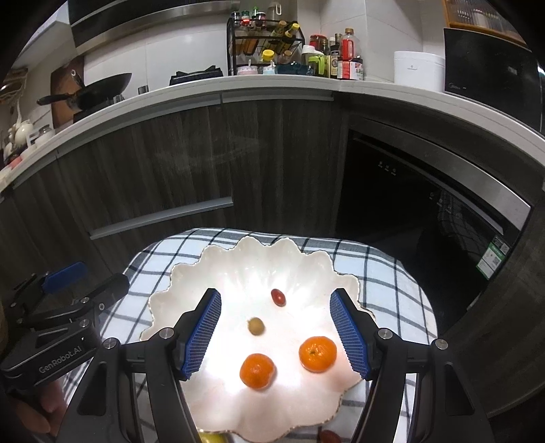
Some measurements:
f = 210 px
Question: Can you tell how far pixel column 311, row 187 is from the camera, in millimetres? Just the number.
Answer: 757

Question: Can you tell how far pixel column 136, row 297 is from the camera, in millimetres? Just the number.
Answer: 305

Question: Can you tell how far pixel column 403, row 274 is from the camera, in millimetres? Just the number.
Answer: 336

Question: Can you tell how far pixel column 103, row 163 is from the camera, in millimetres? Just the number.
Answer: 452

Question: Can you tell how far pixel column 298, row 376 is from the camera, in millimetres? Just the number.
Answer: 217

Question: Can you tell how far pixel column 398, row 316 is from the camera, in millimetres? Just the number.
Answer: 271

